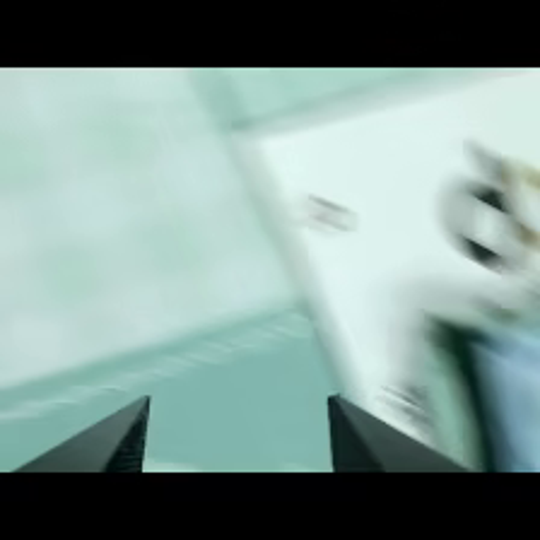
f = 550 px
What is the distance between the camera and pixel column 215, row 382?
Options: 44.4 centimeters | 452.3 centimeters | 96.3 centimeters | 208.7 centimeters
44.4 centimeters
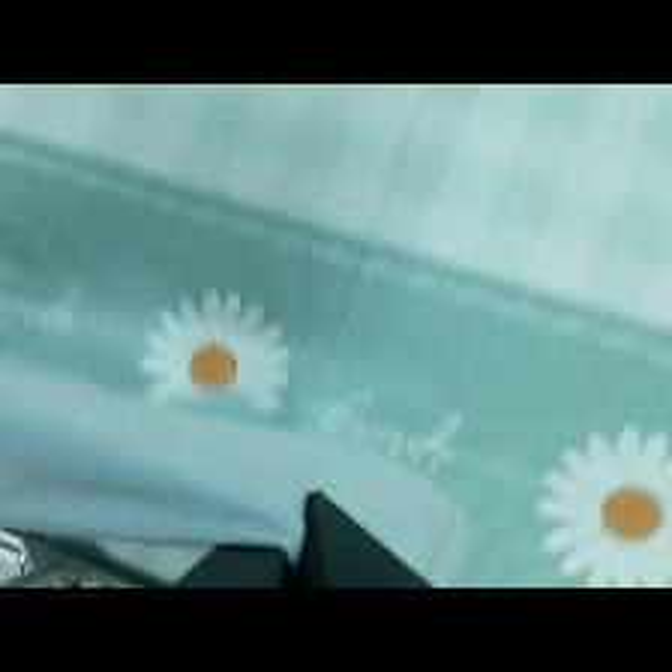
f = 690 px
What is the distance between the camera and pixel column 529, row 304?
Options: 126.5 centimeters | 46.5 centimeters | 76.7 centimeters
46.5 centimeters
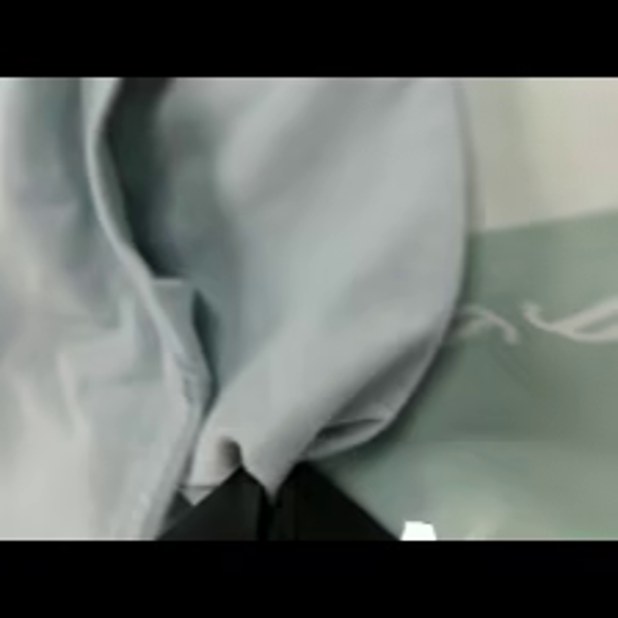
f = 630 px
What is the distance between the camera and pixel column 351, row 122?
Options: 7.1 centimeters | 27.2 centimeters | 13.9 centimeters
13.9 centimeters
